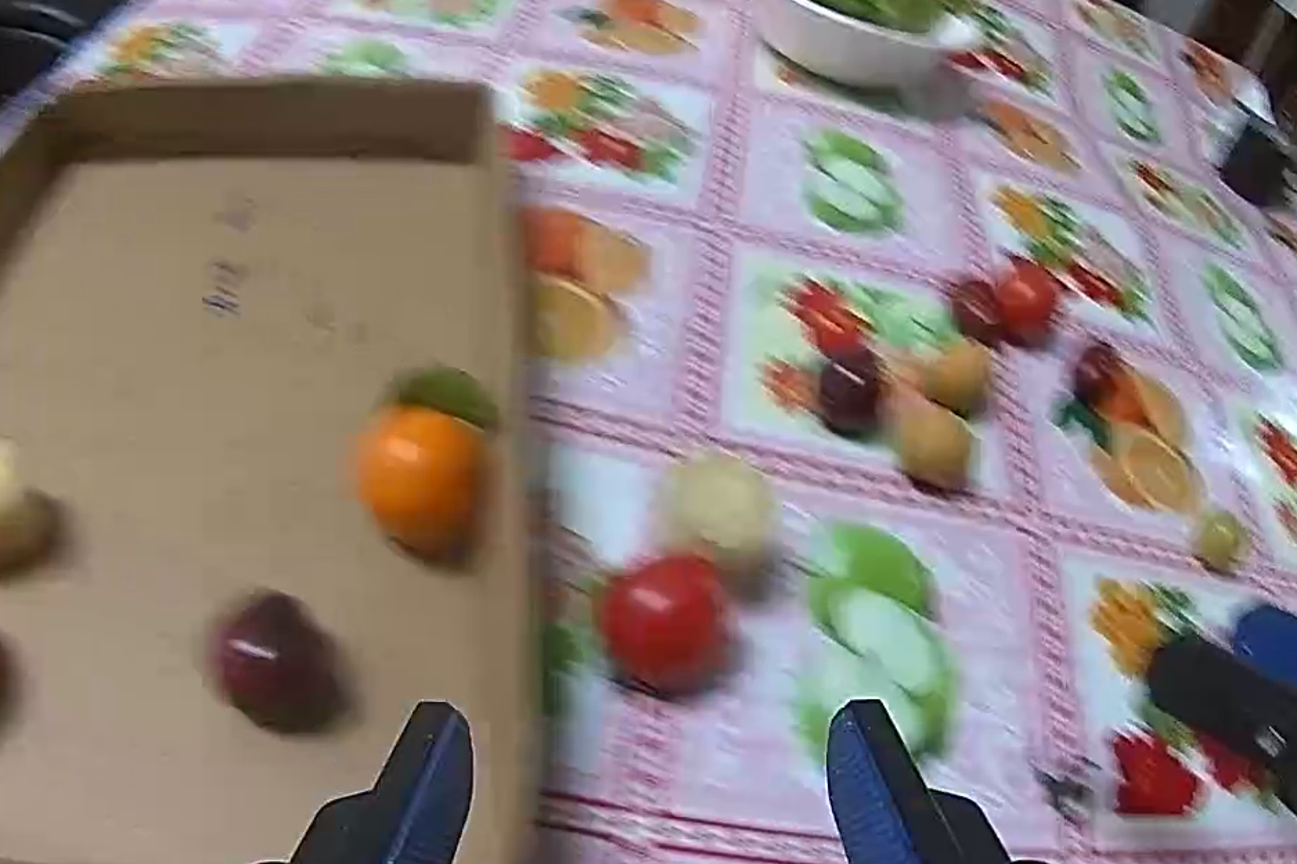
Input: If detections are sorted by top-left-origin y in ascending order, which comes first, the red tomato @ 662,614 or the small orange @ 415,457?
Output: the small orange
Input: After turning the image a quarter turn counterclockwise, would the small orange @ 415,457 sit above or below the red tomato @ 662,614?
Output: below
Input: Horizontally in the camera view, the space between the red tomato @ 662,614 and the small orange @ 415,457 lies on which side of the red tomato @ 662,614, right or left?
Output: left
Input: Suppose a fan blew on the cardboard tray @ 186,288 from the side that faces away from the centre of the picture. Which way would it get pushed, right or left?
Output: right
